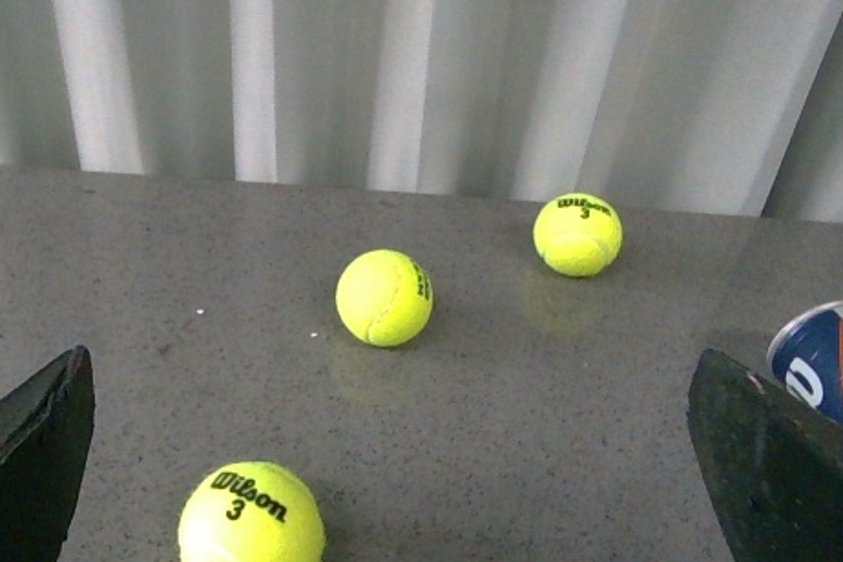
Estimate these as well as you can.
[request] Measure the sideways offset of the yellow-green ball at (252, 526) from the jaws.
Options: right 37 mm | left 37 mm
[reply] left 37 mm
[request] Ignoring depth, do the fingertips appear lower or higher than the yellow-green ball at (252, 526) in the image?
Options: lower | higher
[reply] higher
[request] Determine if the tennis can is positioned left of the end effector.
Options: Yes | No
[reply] No
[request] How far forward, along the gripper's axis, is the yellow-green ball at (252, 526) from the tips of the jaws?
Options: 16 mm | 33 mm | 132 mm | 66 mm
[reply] 132 mm
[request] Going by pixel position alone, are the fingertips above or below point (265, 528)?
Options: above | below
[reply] above
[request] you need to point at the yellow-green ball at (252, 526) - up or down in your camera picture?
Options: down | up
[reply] down
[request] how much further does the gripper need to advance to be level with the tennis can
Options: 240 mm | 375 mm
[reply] 240 mm
